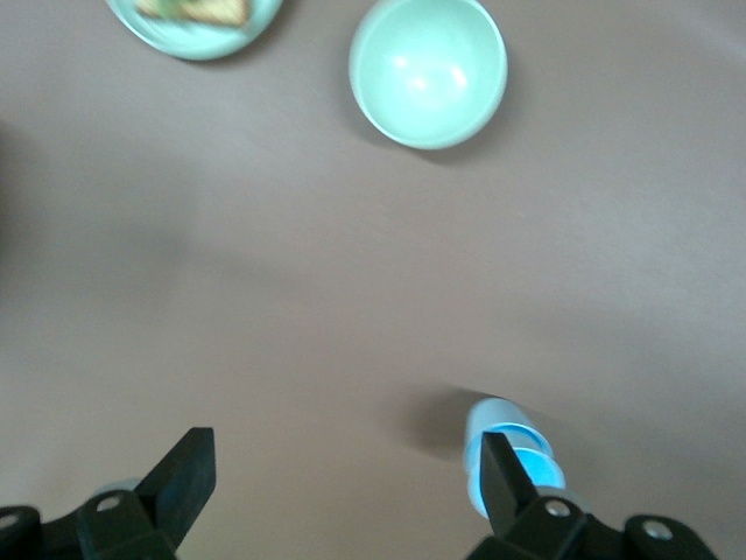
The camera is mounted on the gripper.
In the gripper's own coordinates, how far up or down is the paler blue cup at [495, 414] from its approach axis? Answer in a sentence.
It's 0.094 m down.

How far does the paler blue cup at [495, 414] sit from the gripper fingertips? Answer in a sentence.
It's 0.325 m.

